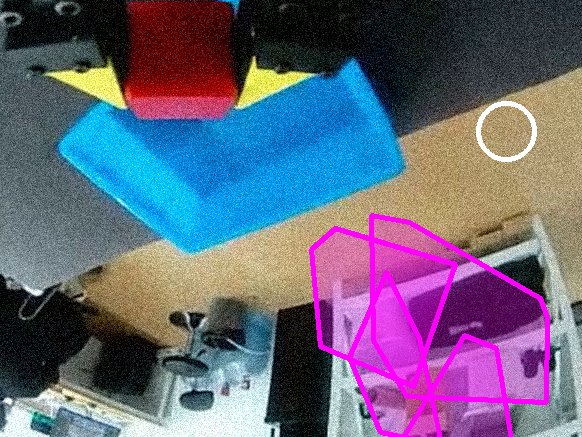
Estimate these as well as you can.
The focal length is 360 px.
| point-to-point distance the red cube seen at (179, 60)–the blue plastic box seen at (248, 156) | 24 cm. |
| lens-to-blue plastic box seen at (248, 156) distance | 34 cm. |
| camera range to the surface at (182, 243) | 33 cm. |
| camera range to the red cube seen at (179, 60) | 9 cm. |
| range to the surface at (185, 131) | 32 cm. |
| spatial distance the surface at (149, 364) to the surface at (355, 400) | 176 cm. |
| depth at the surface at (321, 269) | 179 cm. |
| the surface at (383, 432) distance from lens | 163 cm. |
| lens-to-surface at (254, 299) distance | 207 cm. |
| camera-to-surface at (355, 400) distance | 163 cm. |
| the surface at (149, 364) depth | 255 cm. |
